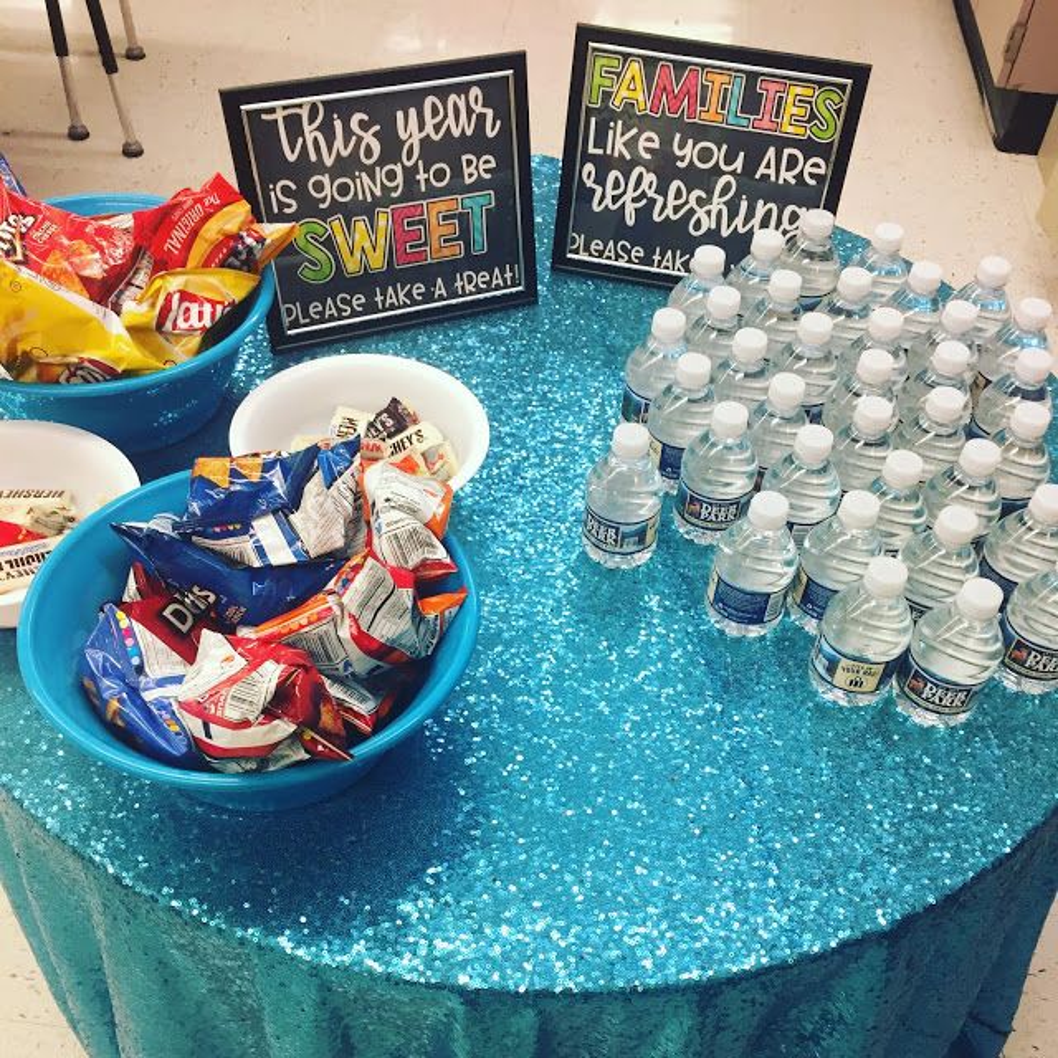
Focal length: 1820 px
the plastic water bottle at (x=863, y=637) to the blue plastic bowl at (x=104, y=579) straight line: 0.53m.
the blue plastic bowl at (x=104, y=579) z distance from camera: 1.26m.
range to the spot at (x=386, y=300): 1.60m.
